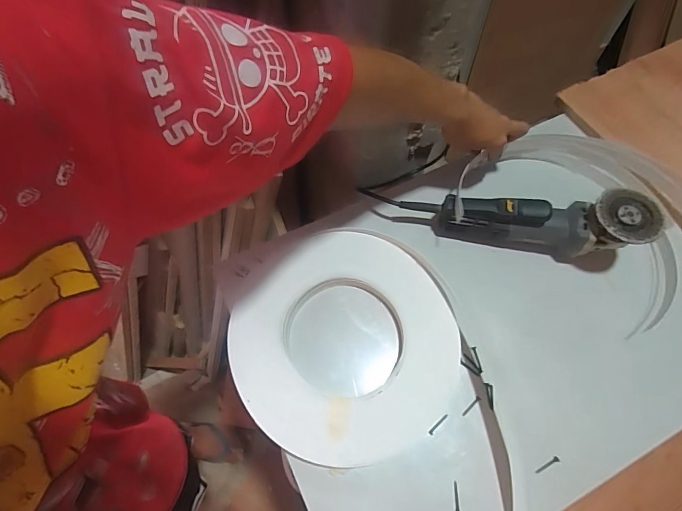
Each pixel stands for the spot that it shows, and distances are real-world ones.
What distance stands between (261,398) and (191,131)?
369 mm

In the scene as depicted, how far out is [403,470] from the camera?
0.48 metres

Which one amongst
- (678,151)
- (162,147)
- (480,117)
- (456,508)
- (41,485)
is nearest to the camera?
(162,147)

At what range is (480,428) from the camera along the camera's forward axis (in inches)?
19.96

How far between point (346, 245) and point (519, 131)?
31.0 centimetres

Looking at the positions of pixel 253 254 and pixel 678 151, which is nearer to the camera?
pixel 253 254

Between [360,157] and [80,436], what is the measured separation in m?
0.52

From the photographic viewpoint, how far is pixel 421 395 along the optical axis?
0.51 metres

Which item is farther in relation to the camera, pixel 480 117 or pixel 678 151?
pixel 678 151

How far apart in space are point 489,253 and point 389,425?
0.30 metres

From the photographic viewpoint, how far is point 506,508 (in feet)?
1.54

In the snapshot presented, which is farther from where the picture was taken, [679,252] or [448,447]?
[679,252]

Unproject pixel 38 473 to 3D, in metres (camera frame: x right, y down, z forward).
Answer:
(-0.221, 0.159, 0.278)

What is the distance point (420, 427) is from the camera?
1.640ft

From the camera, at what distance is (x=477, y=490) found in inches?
18.79

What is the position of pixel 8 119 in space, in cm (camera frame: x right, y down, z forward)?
(-13.4, -5.5, 15.4)

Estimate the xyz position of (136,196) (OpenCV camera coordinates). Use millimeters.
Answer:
(-123, -35, 229)

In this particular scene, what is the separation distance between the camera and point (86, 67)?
6.70 inches

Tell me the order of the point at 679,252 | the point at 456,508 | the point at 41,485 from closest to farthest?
the point at 41,485 → the point at 456,508 → the point at 679,252

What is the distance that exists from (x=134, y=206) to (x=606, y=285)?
2.107 ft

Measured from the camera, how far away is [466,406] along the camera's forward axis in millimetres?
515

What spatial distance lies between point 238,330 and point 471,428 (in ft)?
1.12

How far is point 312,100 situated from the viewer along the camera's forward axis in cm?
29.7
